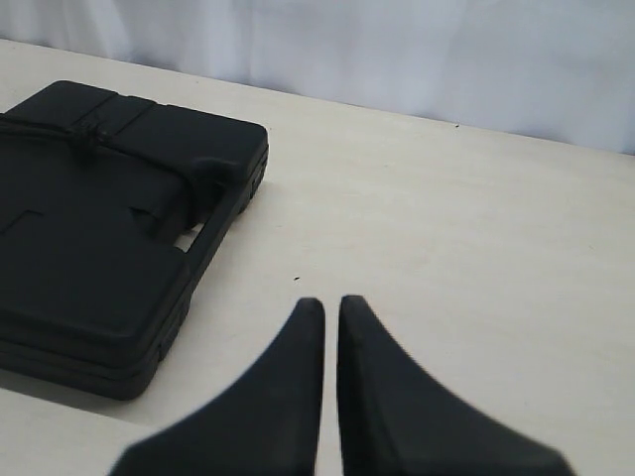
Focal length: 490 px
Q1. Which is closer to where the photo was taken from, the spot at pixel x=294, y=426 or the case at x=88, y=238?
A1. the spot at pixel x=294, y=426

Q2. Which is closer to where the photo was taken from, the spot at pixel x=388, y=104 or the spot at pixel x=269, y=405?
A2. the spot at pixel x=269, y=405

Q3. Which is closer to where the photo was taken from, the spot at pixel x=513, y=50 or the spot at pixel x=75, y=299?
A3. the spot at pixel x=75, y=299

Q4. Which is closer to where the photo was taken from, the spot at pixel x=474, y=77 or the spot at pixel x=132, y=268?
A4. the spot at pixel x=132, y=268

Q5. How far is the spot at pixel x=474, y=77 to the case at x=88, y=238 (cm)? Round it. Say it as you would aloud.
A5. fifty-four centimetres

